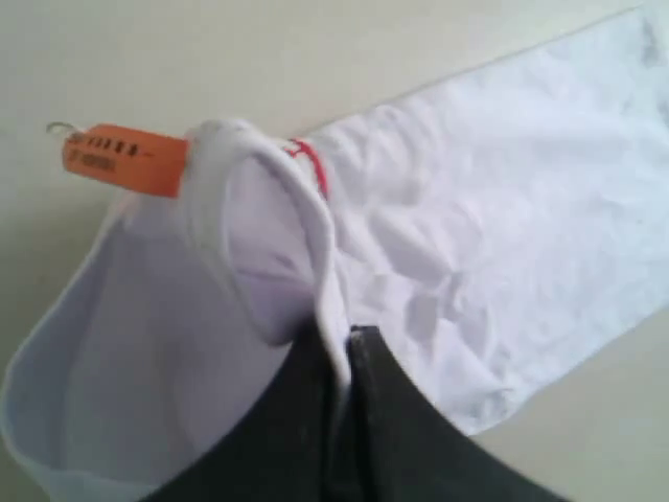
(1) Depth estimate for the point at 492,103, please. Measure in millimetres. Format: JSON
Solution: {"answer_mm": 378}
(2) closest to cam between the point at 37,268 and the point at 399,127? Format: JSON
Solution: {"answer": "point at 37,268"}
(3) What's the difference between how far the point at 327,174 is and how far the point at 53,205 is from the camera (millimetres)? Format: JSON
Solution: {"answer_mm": 64}
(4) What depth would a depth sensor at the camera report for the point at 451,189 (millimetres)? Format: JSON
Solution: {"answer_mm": 353}
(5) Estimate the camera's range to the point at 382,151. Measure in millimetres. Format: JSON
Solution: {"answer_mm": 333}
